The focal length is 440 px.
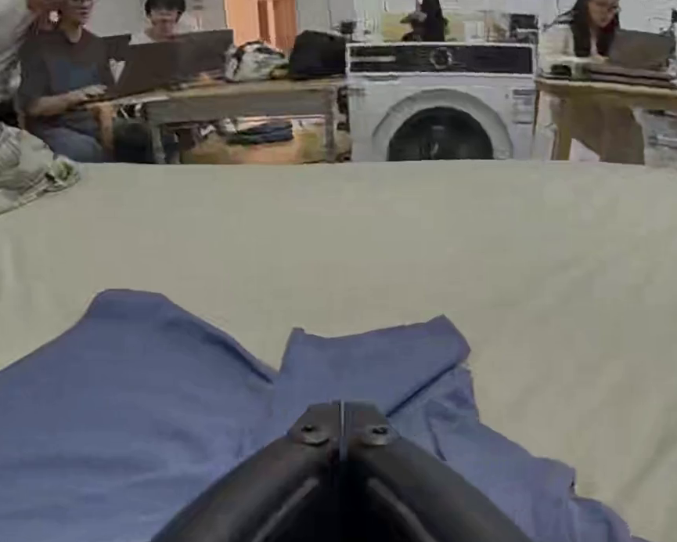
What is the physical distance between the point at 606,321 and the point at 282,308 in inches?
13.49

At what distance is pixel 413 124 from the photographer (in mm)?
1333

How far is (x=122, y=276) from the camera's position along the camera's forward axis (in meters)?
0.548

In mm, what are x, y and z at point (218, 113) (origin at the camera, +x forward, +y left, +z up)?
(1445, 421, 542)

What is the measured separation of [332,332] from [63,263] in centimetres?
43.2

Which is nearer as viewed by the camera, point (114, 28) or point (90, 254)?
point (90, 254)

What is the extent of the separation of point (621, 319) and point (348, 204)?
48.4cm

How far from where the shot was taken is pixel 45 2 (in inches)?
50.57

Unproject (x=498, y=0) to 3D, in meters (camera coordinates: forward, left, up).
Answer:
(6.310, -2.780, 4.535)

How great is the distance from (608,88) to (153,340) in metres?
1.326

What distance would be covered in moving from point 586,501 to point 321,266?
403 millimetres

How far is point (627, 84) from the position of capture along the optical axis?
3.560ft

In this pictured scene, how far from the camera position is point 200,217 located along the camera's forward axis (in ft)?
2.424

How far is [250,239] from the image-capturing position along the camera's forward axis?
65.0 cm

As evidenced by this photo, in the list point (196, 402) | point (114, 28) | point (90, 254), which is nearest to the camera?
point (196, 402)

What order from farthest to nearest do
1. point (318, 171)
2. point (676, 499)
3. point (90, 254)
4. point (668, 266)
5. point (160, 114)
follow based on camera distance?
point (160, 114) > point (318, 171) > point (90, 254) > point (668, 266) > point (676, 499)

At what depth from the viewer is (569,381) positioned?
341mm

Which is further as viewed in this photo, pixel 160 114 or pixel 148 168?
pixel 160 114

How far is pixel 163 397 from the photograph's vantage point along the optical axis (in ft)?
1.127

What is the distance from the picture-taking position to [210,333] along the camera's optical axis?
1.347ft

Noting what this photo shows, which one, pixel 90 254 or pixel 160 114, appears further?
pixel 160 114

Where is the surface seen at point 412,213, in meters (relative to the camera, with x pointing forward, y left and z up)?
(0.704, -0.118, 0.091)

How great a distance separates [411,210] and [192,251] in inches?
13.86
